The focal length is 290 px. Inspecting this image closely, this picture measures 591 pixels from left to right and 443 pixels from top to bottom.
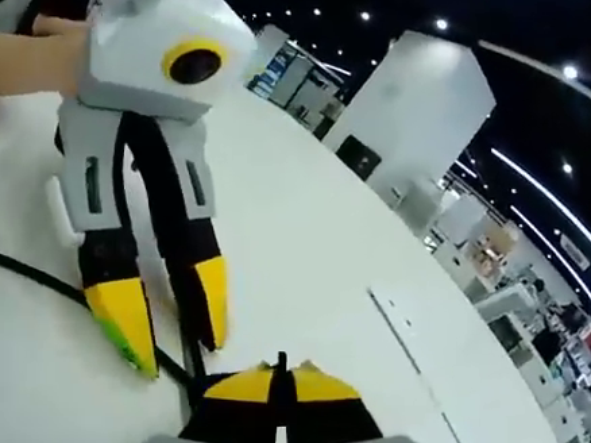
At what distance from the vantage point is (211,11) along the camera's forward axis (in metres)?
0.090

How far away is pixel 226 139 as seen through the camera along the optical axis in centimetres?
48.8

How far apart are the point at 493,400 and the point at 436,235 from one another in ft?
6.690

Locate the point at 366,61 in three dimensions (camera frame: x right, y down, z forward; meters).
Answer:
(1.393, -3.063, 4.706)

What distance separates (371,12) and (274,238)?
4.146m

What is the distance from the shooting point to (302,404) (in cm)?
7.4

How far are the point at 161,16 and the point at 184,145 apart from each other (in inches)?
2.98

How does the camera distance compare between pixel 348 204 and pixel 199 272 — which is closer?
pixel 199 272

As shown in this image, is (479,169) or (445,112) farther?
(479,169)

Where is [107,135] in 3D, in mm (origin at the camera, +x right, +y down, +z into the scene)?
(-85, -40, 104)

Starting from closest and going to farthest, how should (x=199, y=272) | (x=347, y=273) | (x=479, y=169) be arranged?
(x=199, y=272) → (x=347, y=273) → (x=479, y=169)

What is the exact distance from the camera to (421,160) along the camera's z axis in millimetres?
2717

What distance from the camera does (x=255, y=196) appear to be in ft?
1.174

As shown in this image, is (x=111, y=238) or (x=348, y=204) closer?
(x=111, y=238)

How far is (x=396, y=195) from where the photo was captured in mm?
2527

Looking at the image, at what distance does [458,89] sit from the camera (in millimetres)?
2395

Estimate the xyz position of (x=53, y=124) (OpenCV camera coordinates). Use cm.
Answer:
(-24.2, -10.1, 19.6)

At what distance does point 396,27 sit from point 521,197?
396.8 cm

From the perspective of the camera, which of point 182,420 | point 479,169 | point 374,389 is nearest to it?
point 182,420

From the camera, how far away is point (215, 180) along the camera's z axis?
1.064 feet

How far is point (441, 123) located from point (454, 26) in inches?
45.42

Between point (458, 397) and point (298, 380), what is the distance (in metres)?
0.295

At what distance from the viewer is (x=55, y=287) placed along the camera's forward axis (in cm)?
10.3
